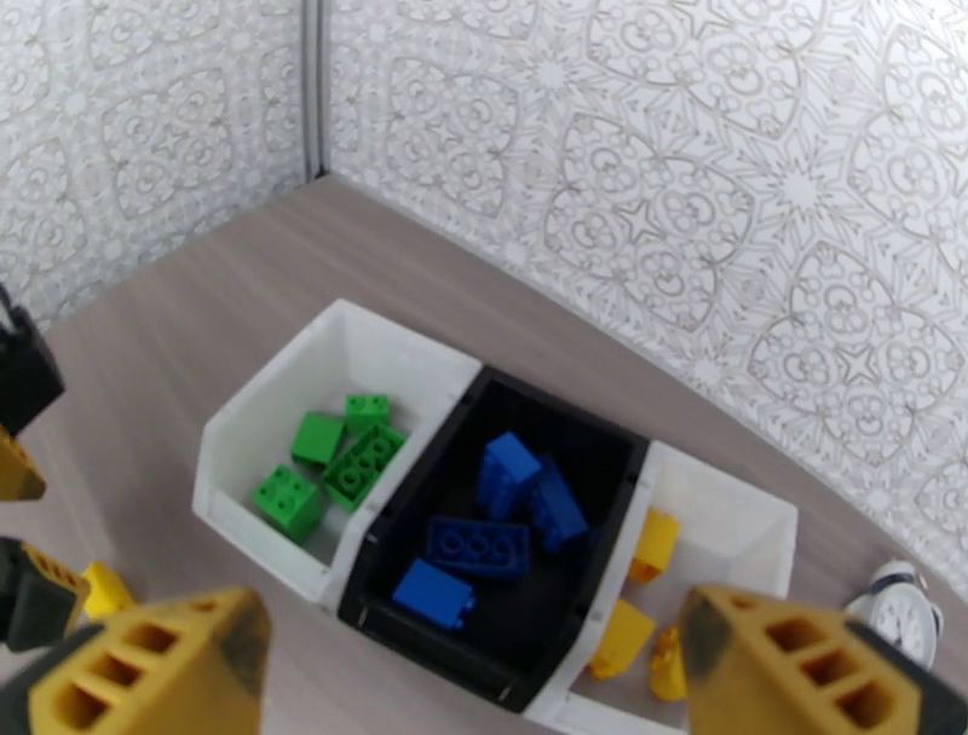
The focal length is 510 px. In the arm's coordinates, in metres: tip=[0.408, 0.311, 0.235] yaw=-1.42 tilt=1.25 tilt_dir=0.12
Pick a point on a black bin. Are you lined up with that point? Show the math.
Black bin: pixel (418, 478)
Going straight down, the gripper lands at: (448, 714)
Error right in the image: about -0.023 m
Error up in the image: about 0.122 m
Image right, in the arm's axes = (cos(yaw), sin(yaw)) = (cos(-1.42), sin(-1.42)) = (0.150, -0.989)
Image up, in the arm's axes = (-sin(yaw), cos(yaw)) = (0.989, 0.150)
Move = error right * image right + error up * image up = -0.023 * (0.150, -0.989) + 0.122 * (0.989, 0.150) = (0.117, 0.041) m
New position = tip + move = (0.408, 0.311) + (0.117, 0.041) = (0.525, 0.352) m
Distance to move = sqrt(0.117^2 + 0.041^2) = 0.124 m
Lined up (within 0.02 m)? 0.124 >= 0.02, so no
